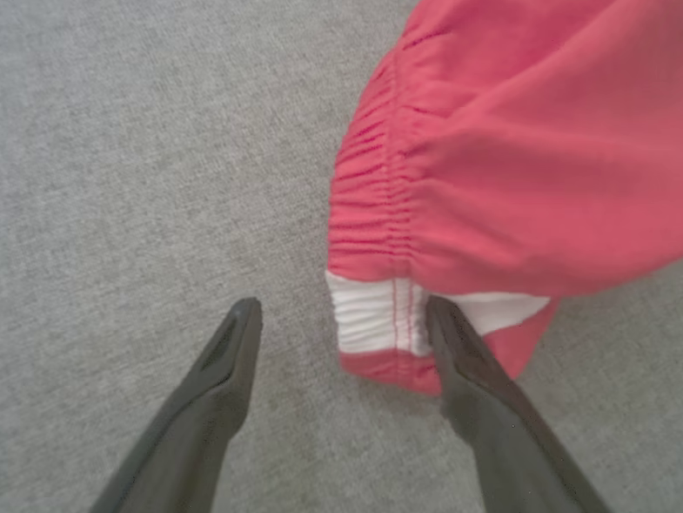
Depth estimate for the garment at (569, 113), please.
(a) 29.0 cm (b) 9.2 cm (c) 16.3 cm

b

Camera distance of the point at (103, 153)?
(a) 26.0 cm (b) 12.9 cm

b

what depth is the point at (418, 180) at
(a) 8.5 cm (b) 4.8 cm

a

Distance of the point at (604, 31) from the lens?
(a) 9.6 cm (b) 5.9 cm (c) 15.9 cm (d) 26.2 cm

a

